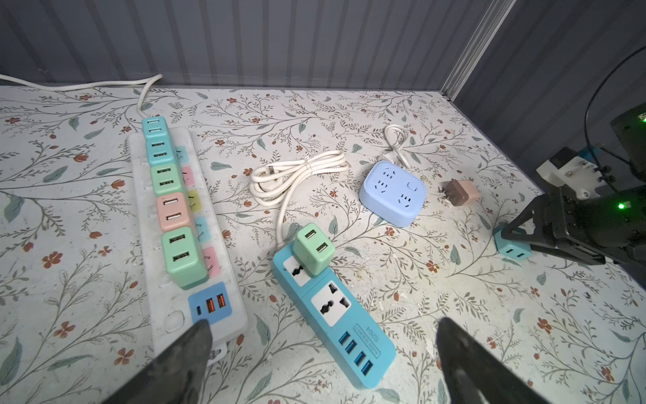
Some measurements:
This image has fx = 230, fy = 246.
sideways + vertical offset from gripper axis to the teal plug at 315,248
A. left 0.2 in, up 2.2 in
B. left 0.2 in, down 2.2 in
B.
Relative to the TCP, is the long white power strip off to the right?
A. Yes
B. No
B.
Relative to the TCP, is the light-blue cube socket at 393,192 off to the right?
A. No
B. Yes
B.
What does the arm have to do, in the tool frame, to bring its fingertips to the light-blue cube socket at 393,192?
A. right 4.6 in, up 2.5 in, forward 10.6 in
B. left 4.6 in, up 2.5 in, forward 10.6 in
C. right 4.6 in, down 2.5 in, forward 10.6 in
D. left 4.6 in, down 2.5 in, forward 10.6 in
C.
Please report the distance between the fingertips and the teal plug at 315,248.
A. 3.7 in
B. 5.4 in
B.
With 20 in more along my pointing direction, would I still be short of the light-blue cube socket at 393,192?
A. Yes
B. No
B.
